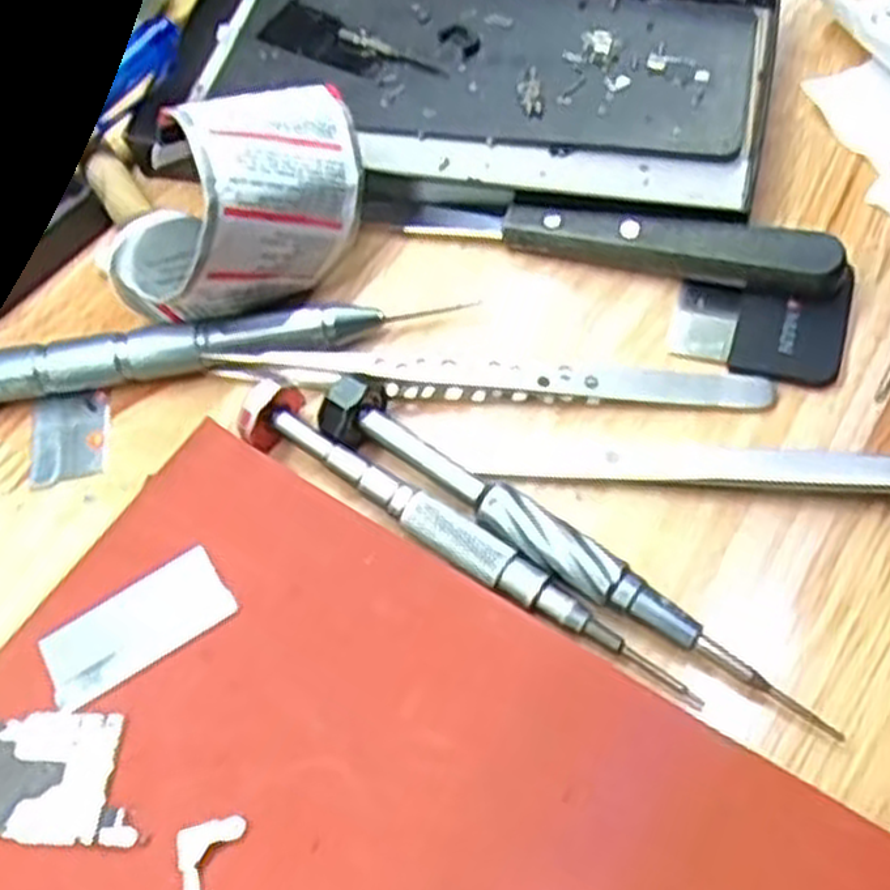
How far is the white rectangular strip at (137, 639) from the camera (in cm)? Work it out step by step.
Opposite edges: (51, 682), (220, 577)
Physical size ~ 4.2 cm
Size in pixels = sqrt((220 - 51)**2 + (682 - 577)**2) = 199 px
Focal length ~ 1040 px
Distance = focal length * physical size / size in pixels = 1040 * 4.2 / 199 = 21.9 cm
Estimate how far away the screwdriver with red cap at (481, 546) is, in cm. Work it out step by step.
Opposite edges: (239, 417), (701, 701)
Physical size ~ 11.6 cm
Size in pixels = sqrt((701 - 239)**2 + (701 - 417)**2) = 542 px
Distance = focal length * physical size / size in pixels = 1040 * 11.6 / 542 = 22.3 cm
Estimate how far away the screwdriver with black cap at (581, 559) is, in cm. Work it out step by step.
Opposite edges: (321, 408), (844, 738)
Physical size ~ 13.1 cm
Size in pixels = sqrt((844 - 321)**2 + (738 - 408)**2) = 618 px
Distance = focal length * physical size / size in pixels = 1040 * 13.1 / 618 = 22.0 cm
